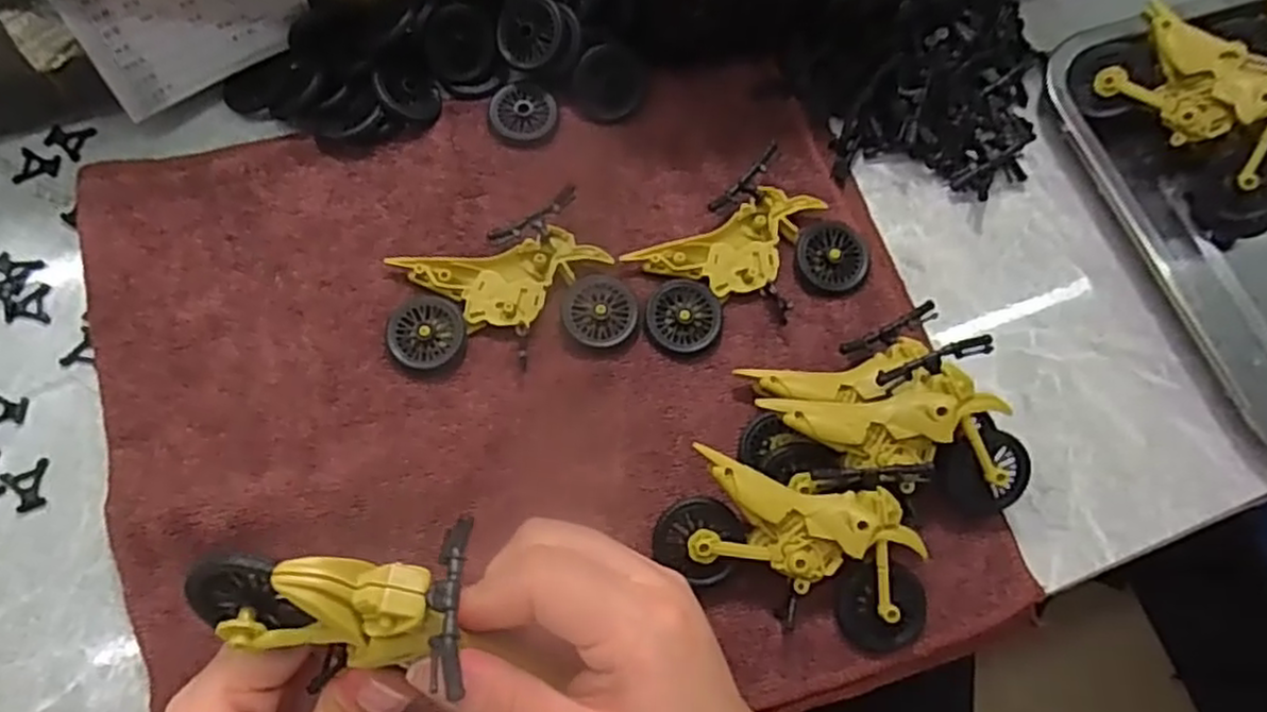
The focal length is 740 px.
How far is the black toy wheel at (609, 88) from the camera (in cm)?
39.5
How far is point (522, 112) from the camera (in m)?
0.395
